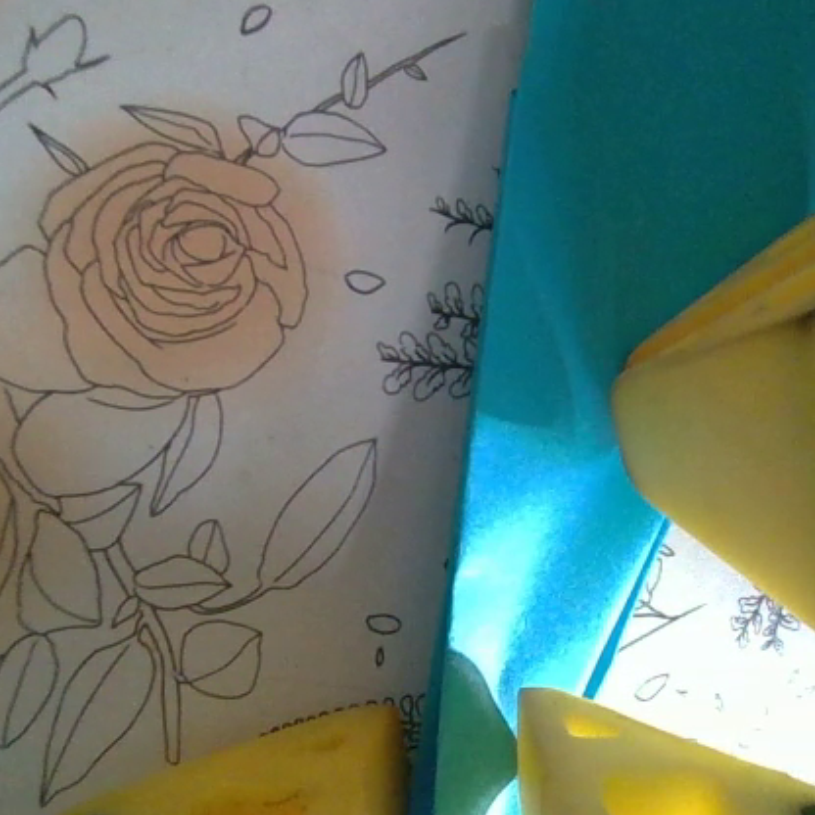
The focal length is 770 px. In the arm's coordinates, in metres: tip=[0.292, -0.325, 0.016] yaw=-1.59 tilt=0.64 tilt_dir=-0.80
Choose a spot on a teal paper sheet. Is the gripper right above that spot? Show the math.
Teal paper sheet: pixel (690, 116)
Going straight down, the gripper lands at: (452, 729)
Gap right in the picture ≈ 0.035 m
Gap up in the picture ≈ 0.080 m
Picture right, in the arm's axes = (cos(yaw), sin(yaw)) = (cos(-1.59), sin(-1.59)) = (-0.019, -1.000)
Picture up, in the arm's axes = (-sin(yaw), cos(yaw)) = (1.000, -0.019)
Move = gap right * picture right + gap up * picture up = 0.035 * (-0.019, -1.000) + 0.080 * (1.000, -0.019) = (0.079, -0.037) m
Goal = tip + move = (0.292, -0.325) + (0.079, -0.037) = (0.371, -0.362) m
Distance to move = sqrt(0.079^2 + (-0.037)^2) = 0.087 m
Lined up (within 0.02 m)? 0.087 >= 0.02, so no
